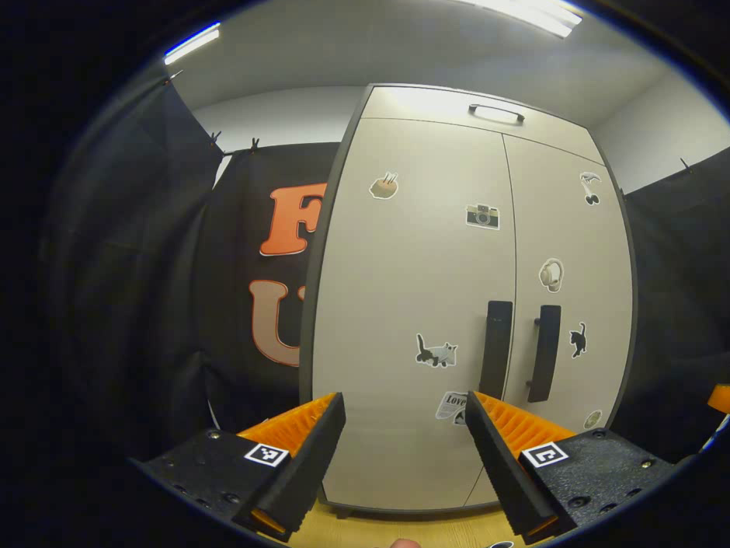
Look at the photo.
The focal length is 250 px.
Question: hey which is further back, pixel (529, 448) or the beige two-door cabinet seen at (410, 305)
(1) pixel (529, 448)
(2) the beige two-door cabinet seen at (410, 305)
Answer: (2)

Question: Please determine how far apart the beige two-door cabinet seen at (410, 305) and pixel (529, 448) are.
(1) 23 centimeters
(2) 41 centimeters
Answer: (1)

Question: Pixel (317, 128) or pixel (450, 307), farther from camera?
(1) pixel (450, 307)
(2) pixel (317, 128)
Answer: (2)

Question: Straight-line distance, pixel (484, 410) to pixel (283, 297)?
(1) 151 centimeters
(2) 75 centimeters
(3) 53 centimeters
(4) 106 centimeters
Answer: (2)

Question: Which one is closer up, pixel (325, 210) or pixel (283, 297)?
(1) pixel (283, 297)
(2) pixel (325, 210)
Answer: (2)

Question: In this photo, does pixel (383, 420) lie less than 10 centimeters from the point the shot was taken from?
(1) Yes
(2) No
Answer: (2)

